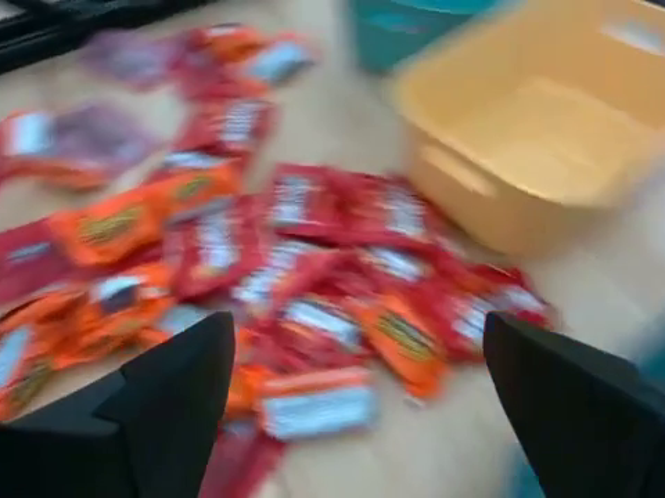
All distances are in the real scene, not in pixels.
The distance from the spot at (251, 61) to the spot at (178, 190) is 16.8 cm.
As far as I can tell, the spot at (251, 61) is 42.3 cm from the camera.
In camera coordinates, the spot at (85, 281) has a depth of 29.4 cm.
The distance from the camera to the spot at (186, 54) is 45.0 cm.
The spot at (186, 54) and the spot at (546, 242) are 38.0 cm apart.
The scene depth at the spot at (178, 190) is 32.8 cm.
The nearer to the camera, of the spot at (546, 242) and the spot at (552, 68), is the spot at (546, 242).
